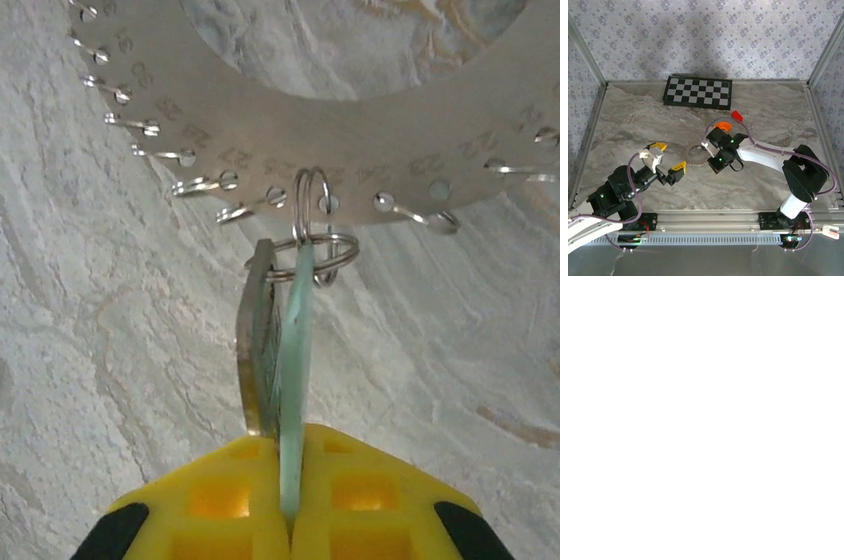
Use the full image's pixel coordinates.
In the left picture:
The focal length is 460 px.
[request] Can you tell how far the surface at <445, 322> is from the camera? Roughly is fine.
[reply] about 12 cm
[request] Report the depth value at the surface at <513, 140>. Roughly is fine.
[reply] about 10 cm
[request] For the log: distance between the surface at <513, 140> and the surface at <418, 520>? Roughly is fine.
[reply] about 8 cm
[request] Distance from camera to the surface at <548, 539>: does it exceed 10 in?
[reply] no
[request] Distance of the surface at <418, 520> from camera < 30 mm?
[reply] no
